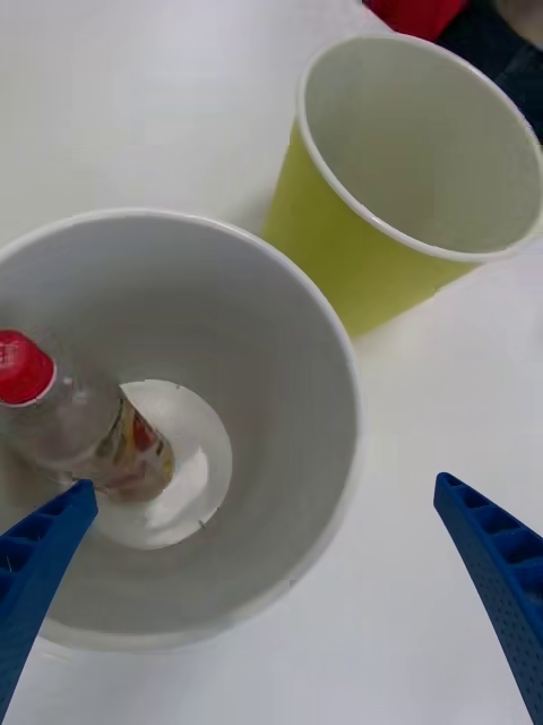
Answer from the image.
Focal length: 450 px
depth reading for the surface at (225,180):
54 centimetres
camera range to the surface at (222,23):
64 centimetres
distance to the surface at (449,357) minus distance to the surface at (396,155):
11 centimetres
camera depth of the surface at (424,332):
55 centimetres
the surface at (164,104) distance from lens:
56 centimetres
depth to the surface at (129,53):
58 centimetres
